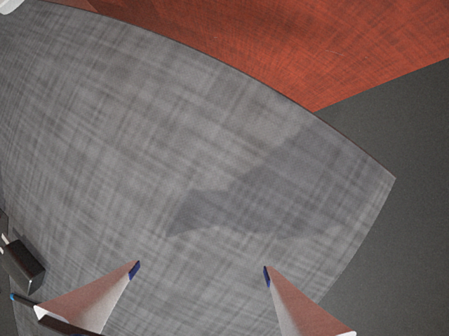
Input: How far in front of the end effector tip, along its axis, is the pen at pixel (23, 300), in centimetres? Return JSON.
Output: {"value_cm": 2.7}
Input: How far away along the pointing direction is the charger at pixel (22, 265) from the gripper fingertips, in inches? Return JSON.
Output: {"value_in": 0.4}
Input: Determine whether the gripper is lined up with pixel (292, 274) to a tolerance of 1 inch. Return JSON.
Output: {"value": false}
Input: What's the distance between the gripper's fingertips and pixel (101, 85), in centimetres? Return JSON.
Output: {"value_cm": 14.2}
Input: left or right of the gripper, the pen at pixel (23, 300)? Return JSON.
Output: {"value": "left"}
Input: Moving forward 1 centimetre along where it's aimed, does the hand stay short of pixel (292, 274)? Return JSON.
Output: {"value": true}
